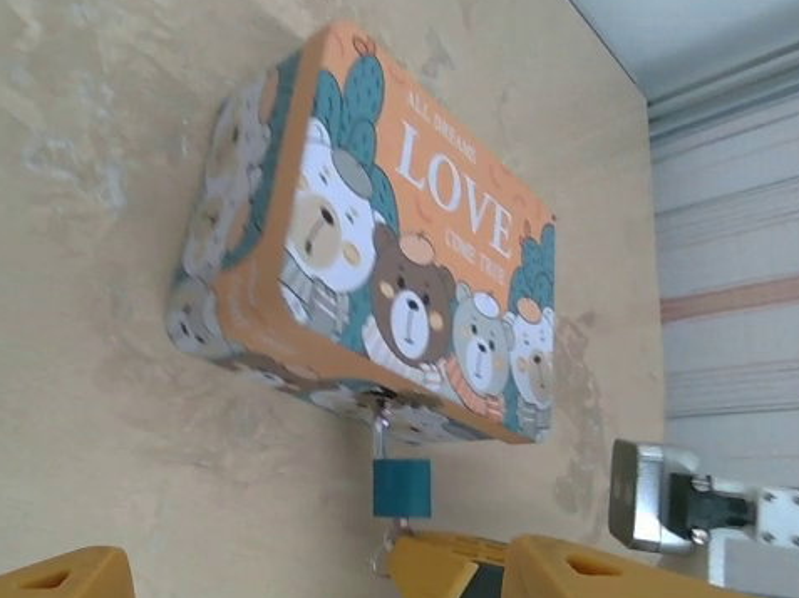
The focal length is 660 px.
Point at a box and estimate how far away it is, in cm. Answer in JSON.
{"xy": [365, 255], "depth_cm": 23.6}
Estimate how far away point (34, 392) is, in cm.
21.9
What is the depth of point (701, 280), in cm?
69.7
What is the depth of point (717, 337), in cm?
66.9
